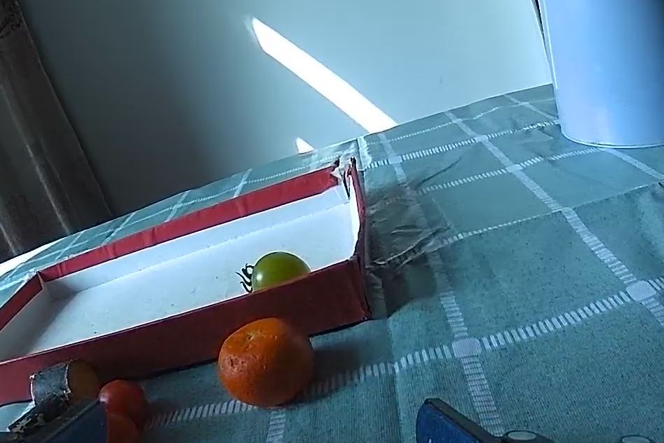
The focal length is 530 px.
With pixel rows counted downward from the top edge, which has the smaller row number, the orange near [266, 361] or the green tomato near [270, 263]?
the green tomato
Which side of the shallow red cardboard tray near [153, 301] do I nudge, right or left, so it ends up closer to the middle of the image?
left
